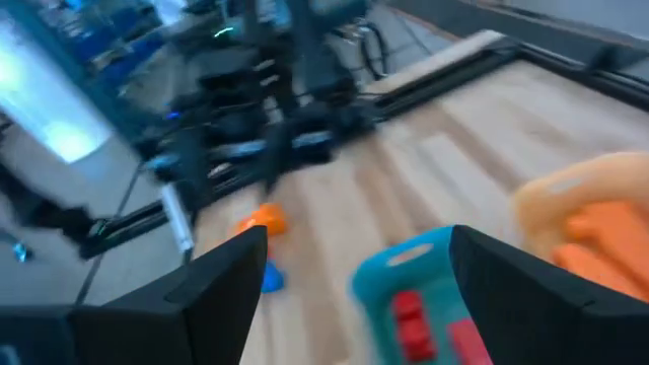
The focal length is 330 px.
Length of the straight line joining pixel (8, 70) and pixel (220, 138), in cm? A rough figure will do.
432 cm

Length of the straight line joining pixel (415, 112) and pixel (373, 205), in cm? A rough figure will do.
24 cm

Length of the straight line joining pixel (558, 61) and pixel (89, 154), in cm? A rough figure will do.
477 cm

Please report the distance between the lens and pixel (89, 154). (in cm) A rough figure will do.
397 cm

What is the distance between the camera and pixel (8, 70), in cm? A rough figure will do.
318 cm

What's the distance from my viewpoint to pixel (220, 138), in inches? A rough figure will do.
12 in

